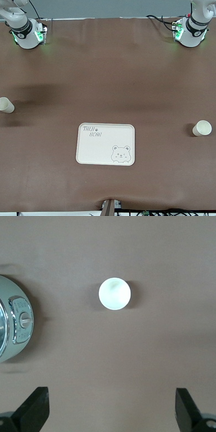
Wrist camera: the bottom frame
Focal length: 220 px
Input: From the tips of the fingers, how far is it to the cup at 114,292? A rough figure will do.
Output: About 39 centimetres.
